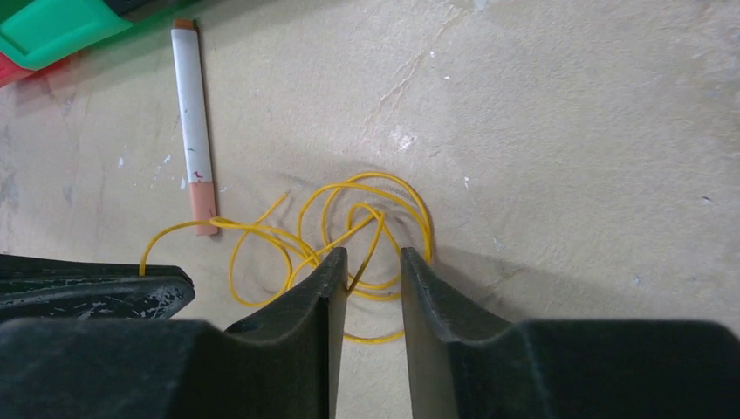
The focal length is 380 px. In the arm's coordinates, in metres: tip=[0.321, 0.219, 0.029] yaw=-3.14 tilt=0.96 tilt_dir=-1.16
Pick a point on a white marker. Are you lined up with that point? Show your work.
White marker: pixel (186, 45)
Going straight down, the gripper lands at: (396, 248)
Offset right in the picture ~ -0.126 m
Offset up in the picture ~ 0.108 m
Picture right, in the arm's axes = (cos(yaw), sin(yaw)) = (cos(-3.14), sin(-3.14)) = (-1.000, -0.002)
Picture up, in the arm's axes = (-sin(yaw), cos(yaw)) = (0.002, -1.000)
Move = offset right * picture right + offset up * picture up = -0.126 * (-1.000, -0.002) + 0.108 * (0.002, -1.000) = (0.126, -0.108) m
Target = tip + move = (0.321, 0.219) + (0.126, -0.108) = (0.447, 0.111) m
Distance to move = sqrt(0.126**2 + (-0.108)**2) = 0.166 m
Lined up (within 0.02 m)? 0.166 >= 0.02, so no
